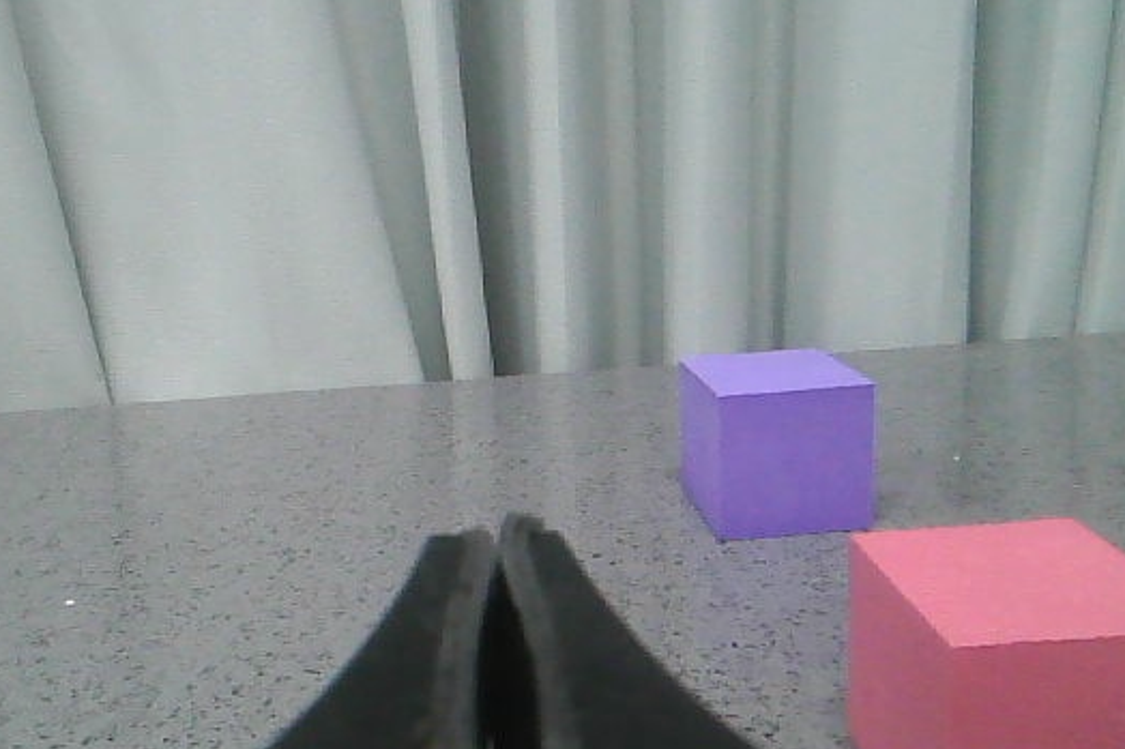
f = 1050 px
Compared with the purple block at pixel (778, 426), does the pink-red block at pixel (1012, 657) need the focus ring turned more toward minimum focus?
Yes.
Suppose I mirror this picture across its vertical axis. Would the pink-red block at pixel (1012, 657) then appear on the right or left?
Left.
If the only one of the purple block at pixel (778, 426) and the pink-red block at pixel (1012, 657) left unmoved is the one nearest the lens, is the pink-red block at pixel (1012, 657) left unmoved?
Yes.
